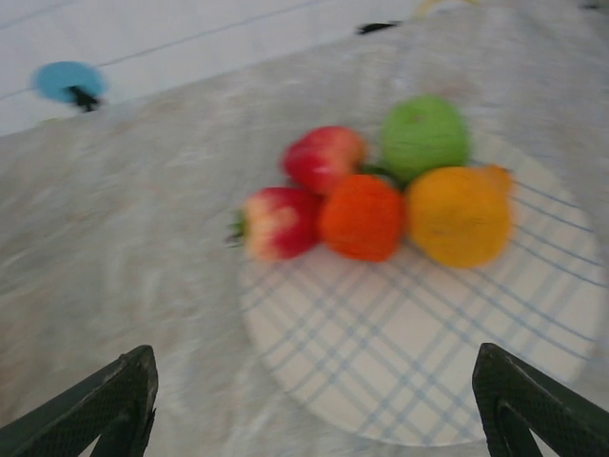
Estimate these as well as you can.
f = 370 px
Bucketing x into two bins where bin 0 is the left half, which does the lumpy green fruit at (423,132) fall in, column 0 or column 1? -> Column 1.
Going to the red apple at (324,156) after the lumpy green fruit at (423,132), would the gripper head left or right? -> Left.
